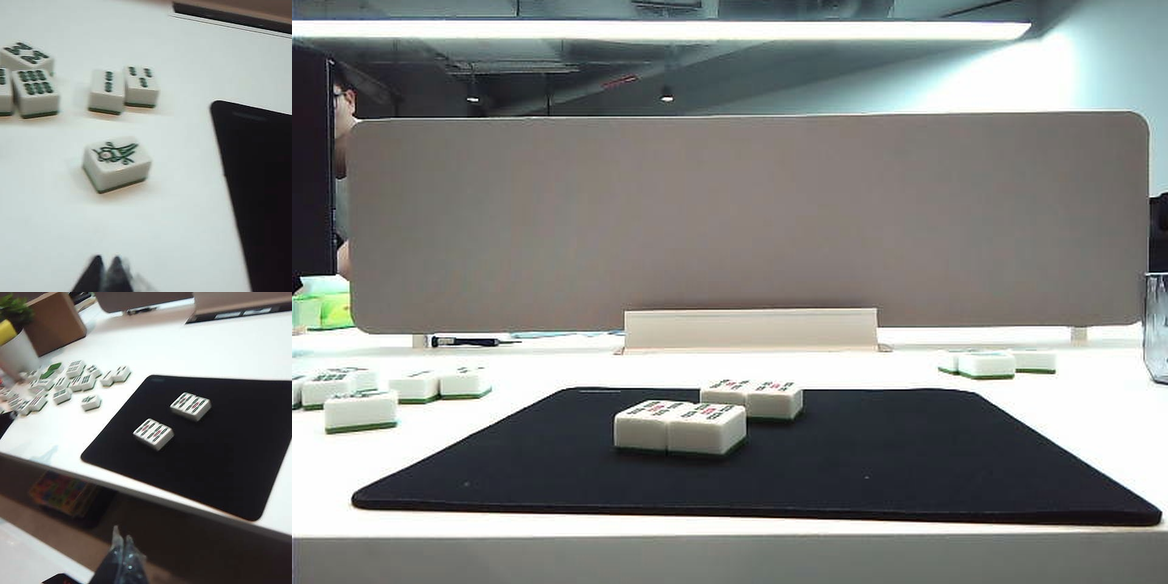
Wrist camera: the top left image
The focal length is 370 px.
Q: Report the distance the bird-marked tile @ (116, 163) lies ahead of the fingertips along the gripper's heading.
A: Looks like 156 mm.
